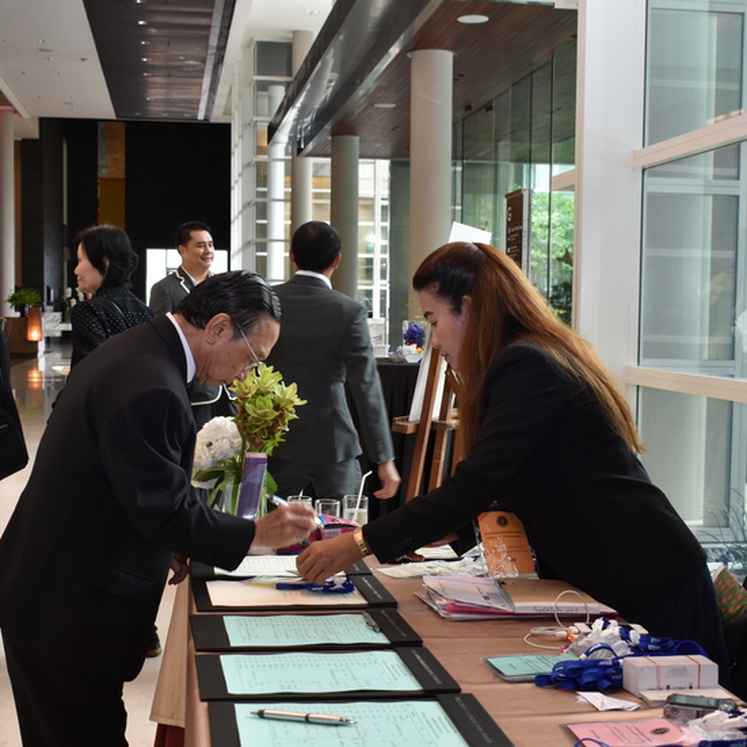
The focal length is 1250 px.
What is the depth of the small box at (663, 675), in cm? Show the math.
Opposite edges: (622, 676), (717, 668)
Physical span parallel to the image plane: about 14.8 cm
Span in the image = sqrt((717 - 622)^2 + (676 - 668)^2) = 95 px
Distance from the camera = focal length * physical span / span in the image = 1250 * 14.8 / 95 = 194.7 cm
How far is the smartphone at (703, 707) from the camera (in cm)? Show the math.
Opposite edges: (666, 700), (736, 708)
Physical span parallel to the image plane: about 10.5 cm
Span in the image = sqrt((736 - 666)^2 + (708 - 700)^2) = 70 px
Distance from the camera = focal length * physical span / span in the image = 1250 * 10.5 / 70 = 187.5 cm
